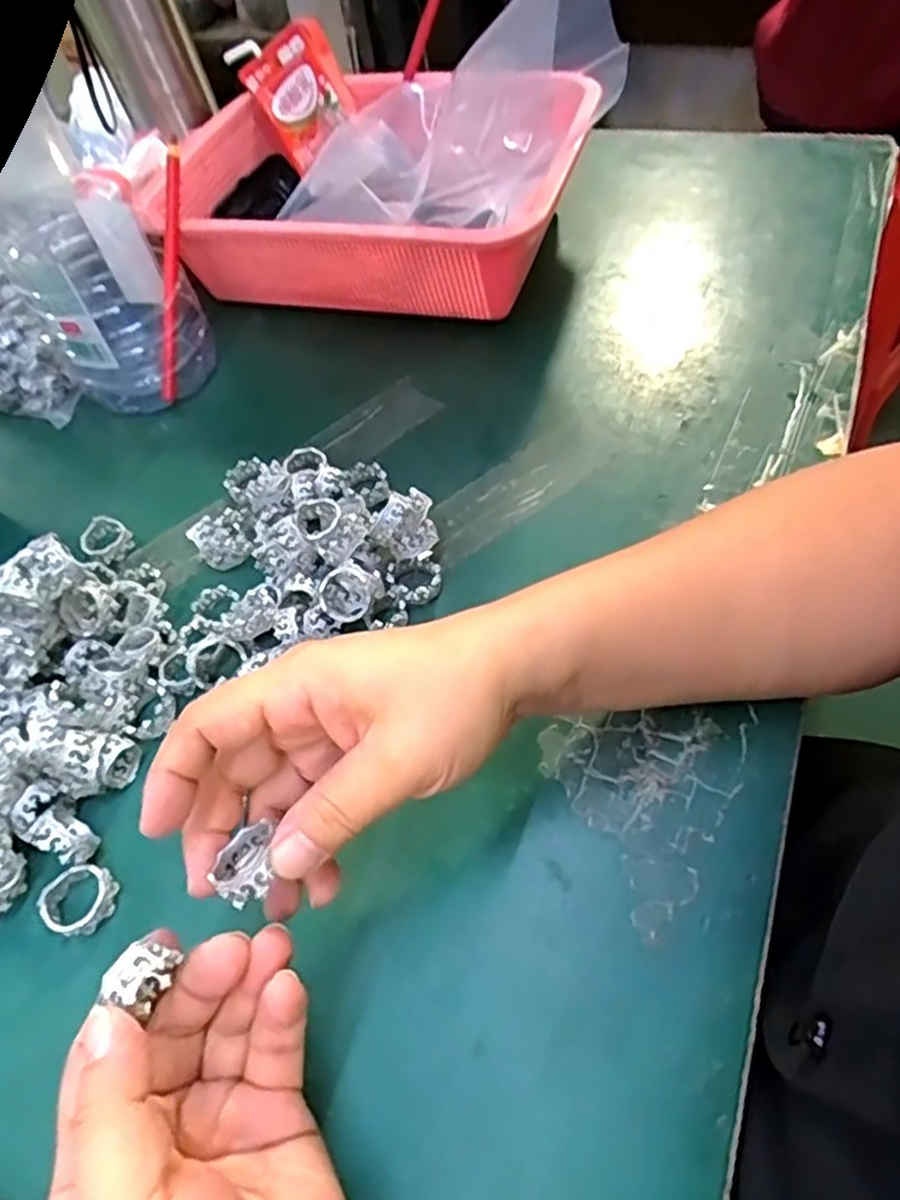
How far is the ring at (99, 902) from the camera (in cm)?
30.6
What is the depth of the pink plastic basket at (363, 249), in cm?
53.1
